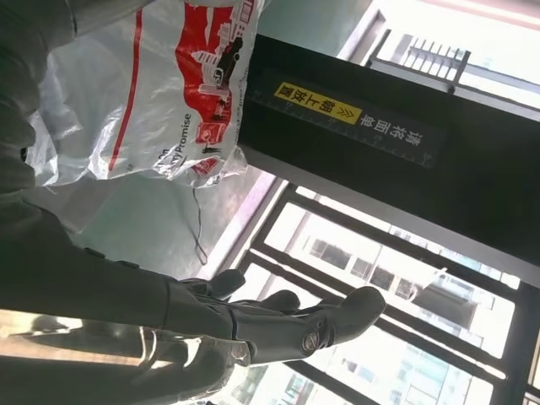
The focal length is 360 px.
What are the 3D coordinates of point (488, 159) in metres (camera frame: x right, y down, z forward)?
(0.157, -0.031, 0.254)

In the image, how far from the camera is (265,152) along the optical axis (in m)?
0.286

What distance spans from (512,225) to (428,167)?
67 mm

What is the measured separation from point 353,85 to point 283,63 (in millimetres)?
66

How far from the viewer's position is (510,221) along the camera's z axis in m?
0.235

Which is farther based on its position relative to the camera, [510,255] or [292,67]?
[292,67]

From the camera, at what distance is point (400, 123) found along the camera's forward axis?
0.910 ft

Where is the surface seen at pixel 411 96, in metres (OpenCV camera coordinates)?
(0.113, -0.084, 0.285)

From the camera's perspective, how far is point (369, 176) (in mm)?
266

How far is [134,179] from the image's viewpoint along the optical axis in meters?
0.370

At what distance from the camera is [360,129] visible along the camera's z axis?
281 millimetres

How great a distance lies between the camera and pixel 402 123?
10.91 inches

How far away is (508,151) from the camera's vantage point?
0.832 ft

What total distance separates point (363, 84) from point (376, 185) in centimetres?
9.1

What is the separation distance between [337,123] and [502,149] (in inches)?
4.79

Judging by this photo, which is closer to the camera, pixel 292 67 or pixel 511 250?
pixel 511 250
